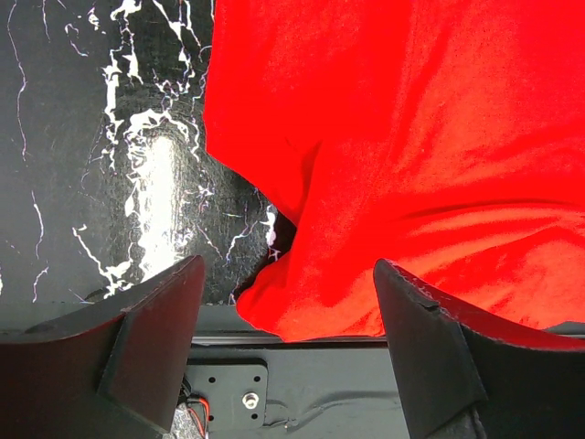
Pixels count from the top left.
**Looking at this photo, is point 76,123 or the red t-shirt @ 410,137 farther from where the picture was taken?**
The farther one is the red t-shirt @ 410,137.

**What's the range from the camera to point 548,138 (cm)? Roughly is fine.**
33 cm, roughly.

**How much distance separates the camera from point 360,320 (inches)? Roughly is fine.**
Point 360,320 sits about 12 in away.

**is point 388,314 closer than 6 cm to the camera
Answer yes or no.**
No

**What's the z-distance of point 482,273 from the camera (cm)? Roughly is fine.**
Somewhere near 33 cm.

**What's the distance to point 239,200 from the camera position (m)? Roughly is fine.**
Looks like 0.29 m.

